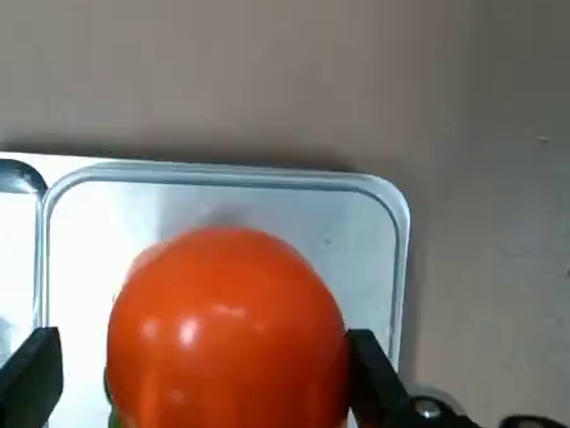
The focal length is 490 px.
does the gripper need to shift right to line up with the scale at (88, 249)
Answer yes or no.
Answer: no
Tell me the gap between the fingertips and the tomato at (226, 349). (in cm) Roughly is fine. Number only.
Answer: 4
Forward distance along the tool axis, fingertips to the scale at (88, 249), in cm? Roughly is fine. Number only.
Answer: 4
